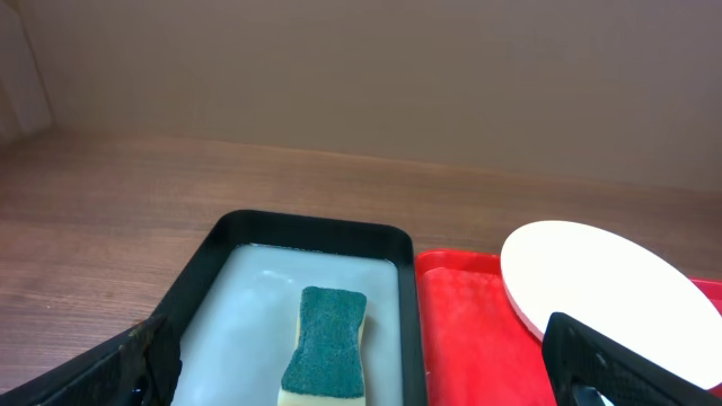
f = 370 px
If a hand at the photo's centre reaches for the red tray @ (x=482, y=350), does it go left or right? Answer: right
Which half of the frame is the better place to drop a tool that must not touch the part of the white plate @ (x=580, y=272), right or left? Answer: left
